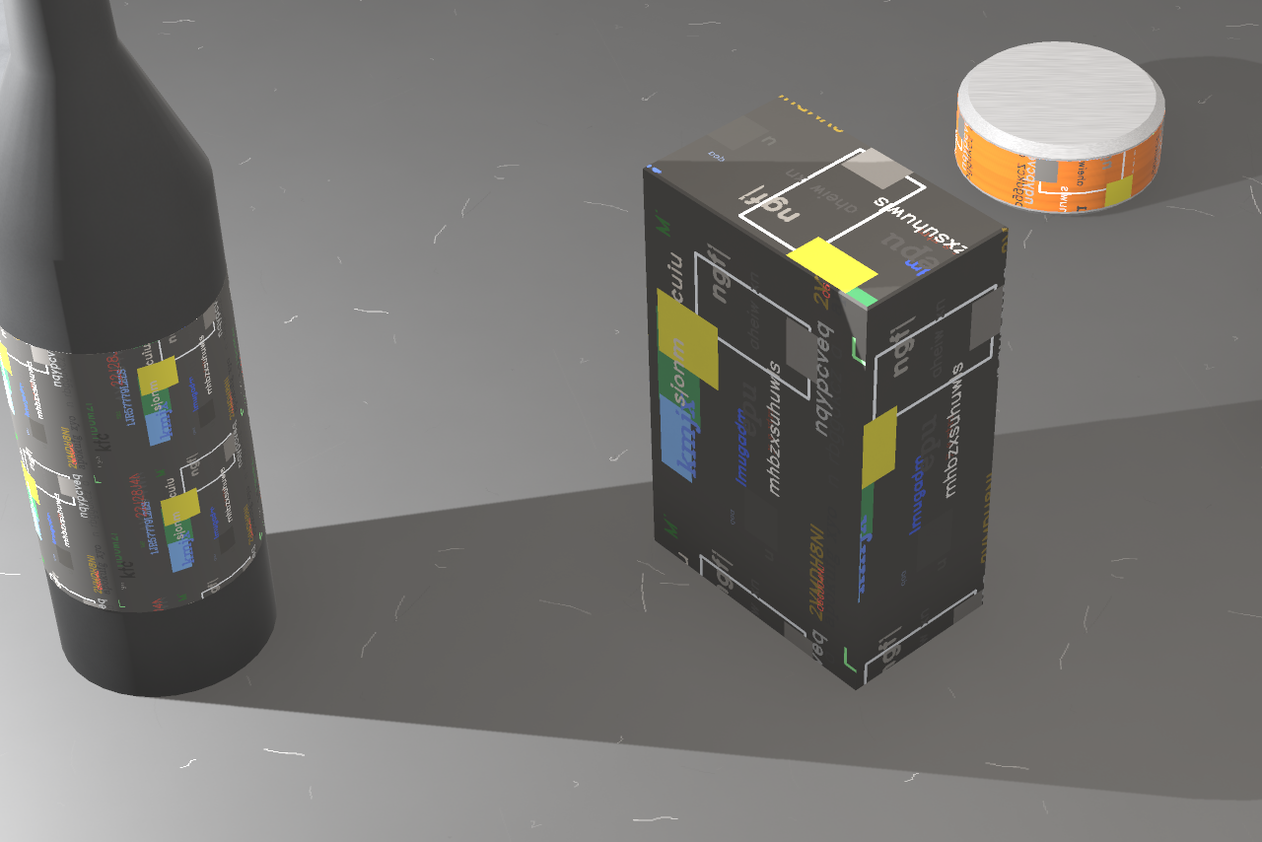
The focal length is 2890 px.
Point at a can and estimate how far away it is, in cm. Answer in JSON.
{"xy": [1059, 128], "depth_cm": 117.1}
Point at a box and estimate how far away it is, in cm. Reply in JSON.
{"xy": [822, 384], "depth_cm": 91.0}
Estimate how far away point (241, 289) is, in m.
1.162
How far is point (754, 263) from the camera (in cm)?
90.9
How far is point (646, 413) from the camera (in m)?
1.095
